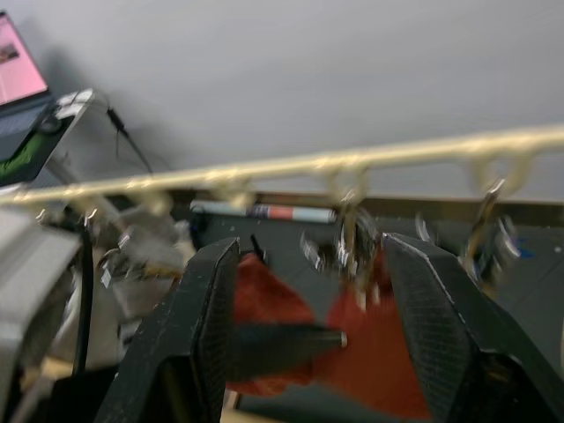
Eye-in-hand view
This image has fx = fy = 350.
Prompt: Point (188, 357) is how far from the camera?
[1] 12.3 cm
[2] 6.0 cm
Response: [2]

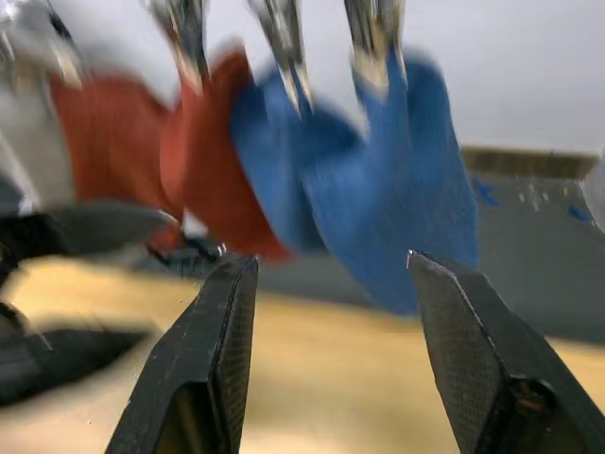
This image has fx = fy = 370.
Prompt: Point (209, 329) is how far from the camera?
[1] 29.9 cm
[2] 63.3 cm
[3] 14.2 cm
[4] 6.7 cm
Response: [4]

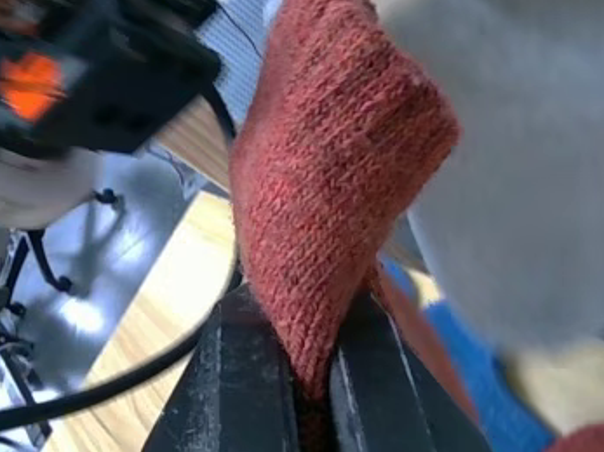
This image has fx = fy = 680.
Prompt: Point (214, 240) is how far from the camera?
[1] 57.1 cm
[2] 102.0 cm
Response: [1]

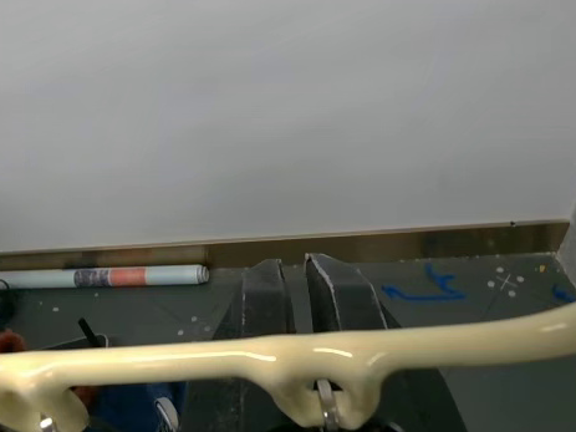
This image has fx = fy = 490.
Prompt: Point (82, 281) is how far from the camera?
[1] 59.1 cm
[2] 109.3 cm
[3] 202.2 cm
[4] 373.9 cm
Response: [2]

